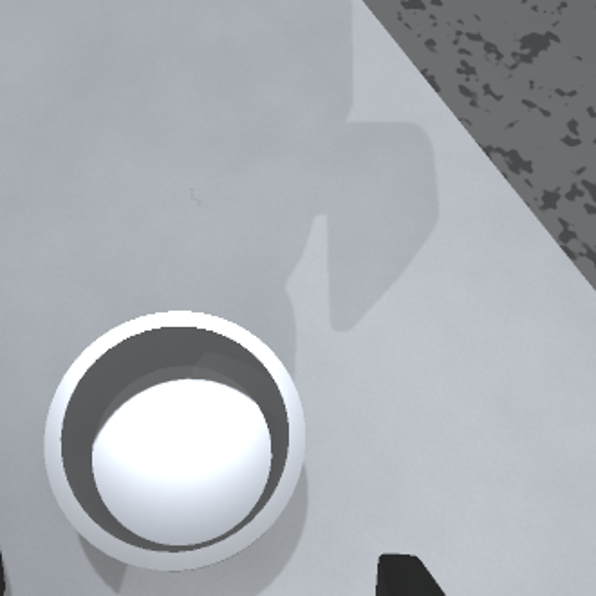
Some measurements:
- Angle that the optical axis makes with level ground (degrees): 66°
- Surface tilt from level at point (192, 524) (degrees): 0°
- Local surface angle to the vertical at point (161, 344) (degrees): 5°
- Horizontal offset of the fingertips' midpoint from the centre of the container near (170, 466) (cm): 3.0 cm
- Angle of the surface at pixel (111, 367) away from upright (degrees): 5°
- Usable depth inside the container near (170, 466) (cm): 2.2 cm
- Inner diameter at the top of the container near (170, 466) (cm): 4.9 cm
